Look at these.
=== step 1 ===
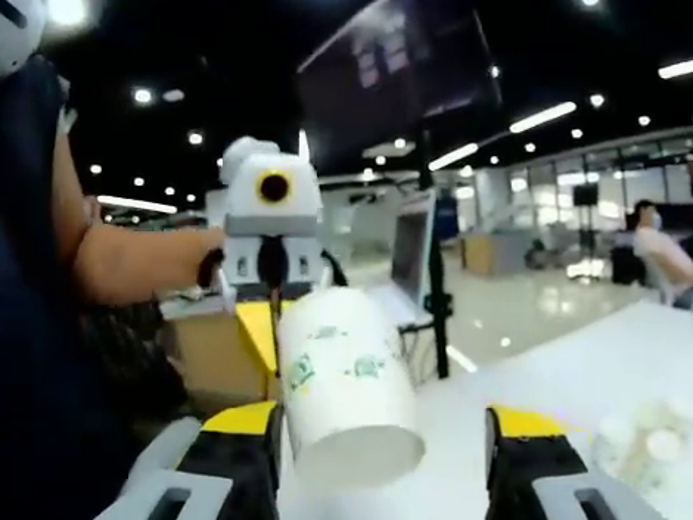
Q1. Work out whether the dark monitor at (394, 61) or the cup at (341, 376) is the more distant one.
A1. the dark monitor

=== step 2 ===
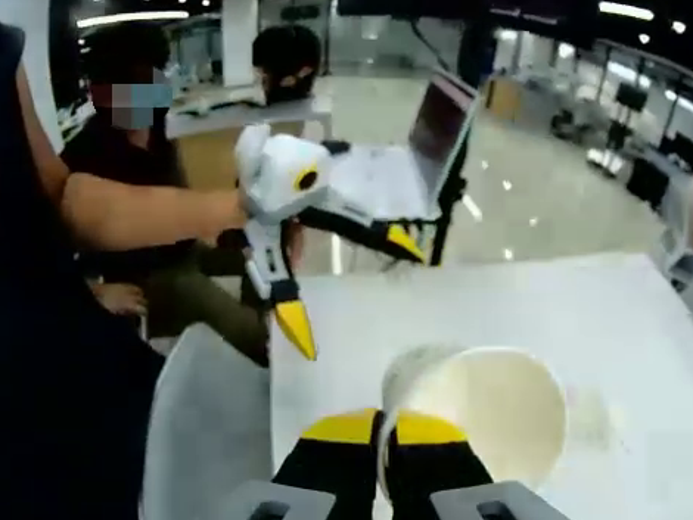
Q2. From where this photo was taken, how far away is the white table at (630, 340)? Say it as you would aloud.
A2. forty-nine centimetres

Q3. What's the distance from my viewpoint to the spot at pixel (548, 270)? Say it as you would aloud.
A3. sixty-seven centimetres

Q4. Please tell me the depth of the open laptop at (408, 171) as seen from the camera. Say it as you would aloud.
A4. sixty-nine centimetres

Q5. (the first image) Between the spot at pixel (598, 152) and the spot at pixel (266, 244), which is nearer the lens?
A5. the spot at pixel (266, 244)

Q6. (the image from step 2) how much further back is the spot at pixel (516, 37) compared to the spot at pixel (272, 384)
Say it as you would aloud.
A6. three hundred thirty centimetres

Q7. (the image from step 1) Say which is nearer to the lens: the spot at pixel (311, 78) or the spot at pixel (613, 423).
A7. the spot at pixel (613, 423)

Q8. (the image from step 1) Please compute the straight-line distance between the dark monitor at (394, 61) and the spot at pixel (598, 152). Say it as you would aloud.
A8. five hundred sixty-seven centimetres

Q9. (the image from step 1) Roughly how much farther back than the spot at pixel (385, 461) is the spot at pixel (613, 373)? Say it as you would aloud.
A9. thirty-three centimetres

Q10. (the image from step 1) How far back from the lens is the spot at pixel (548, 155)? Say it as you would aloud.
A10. four hundred fifty-eight centimetres

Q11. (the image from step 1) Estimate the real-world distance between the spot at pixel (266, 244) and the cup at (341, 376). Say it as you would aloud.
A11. sixteen centimetres

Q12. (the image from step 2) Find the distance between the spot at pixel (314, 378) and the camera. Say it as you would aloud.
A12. forty-eight centimetres

